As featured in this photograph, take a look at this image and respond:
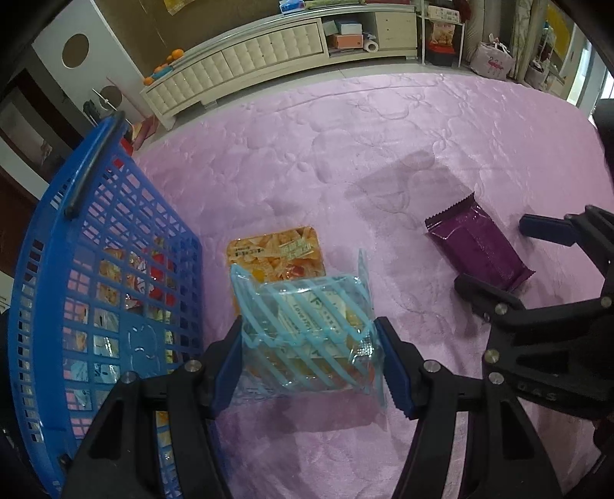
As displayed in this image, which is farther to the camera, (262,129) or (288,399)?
(262,129)

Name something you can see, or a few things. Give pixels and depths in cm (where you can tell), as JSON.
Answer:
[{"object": "light blue striped snack bag", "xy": [307, 330], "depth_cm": 10.1}, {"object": "purple packet", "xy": [479, 249], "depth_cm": 12.1}, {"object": "orange snack pack", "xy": [276, 253], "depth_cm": 15.4}, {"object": "blue basket", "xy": [50, 245]}]

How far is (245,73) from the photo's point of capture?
1.010 m

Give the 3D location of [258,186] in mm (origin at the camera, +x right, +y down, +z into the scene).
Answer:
(-44, -59, 187)

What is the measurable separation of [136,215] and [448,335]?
0.190m

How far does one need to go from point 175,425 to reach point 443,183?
0.204 m

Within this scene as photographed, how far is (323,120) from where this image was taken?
8.15 inches

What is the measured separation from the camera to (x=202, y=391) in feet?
0.207

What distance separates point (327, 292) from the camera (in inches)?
4.29

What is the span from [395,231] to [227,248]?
0.388ft

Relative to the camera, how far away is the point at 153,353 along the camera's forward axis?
9.2 centimetres

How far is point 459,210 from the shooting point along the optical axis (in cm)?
13.7

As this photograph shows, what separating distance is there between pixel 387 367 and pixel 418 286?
0.061 meters

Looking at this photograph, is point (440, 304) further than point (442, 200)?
No

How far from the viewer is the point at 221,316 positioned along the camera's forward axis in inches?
5.86

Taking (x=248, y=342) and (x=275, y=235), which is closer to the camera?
(x=248, y=342)

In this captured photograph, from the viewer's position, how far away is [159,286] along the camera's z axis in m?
0.114

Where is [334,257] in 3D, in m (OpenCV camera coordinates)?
(0.015, 0.000, 0.149)
